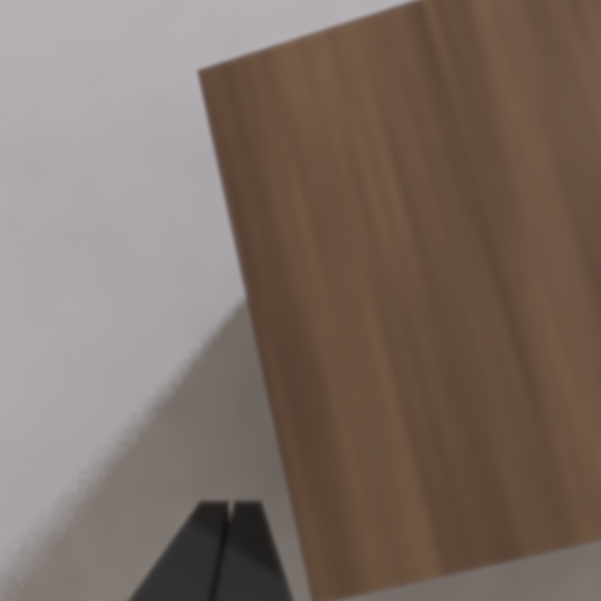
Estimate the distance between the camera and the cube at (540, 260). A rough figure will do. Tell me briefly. 86 millimeters, roughly.
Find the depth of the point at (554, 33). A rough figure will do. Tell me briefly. 91 millimeters from the camera.
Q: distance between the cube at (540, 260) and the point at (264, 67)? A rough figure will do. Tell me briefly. About 37 millimeters, straight-line.
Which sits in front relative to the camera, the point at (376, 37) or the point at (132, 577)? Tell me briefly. The point at (376, 37) sits closer.
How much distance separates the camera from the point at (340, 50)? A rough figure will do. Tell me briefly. It's roughly 96 millimeters from the lens.
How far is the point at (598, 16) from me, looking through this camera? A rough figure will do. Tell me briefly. Approximately 91 millimeters.
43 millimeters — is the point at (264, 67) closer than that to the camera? no
